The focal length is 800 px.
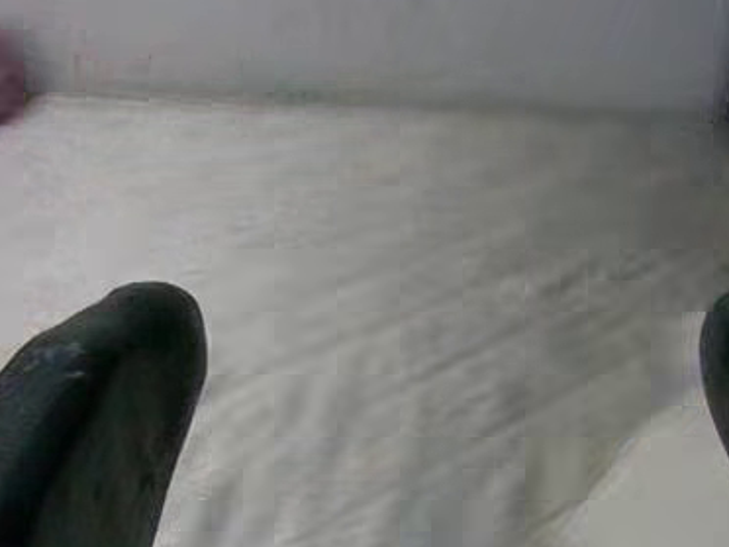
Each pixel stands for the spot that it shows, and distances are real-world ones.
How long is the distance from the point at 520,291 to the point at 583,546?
1.493ft

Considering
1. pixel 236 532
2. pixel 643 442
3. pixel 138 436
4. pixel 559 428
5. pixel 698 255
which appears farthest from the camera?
pixel 698 255

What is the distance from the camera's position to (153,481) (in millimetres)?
89

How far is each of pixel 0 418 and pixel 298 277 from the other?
32.59 inches

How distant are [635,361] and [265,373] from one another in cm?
35.2

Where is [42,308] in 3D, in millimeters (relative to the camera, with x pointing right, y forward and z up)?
(-334, 845, -37)

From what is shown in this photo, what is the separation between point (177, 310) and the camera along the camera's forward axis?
0.096 m

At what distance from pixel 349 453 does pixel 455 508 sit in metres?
0.100

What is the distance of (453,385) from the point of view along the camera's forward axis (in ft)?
2.383

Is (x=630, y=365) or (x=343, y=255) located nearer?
(x=630, y=365)

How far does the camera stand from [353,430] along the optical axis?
67.3 centimetres

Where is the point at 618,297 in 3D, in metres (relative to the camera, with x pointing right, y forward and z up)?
(0.275, 0.852, -0.025)

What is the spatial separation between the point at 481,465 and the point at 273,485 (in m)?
0.164

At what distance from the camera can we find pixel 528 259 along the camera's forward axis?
0.927 meters

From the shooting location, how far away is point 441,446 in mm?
655

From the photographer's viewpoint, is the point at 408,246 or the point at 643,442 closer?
the point at 643,442

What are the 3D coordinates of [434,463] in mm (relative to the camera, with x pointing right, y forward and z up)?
(56, 637, -152)

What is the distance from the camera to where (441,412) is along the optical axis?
2.274 feet

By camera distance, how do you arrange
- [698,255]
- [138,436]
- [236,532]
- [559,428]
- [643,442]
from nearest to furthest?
[138,436], [643,442], [236,532], [559,428], [698,255]

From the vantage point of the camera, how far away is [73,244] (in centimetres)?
96.9

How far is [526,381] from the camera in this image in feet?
2.391

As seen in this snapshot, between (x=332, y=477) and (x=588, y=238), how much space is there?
50.0 centimetres
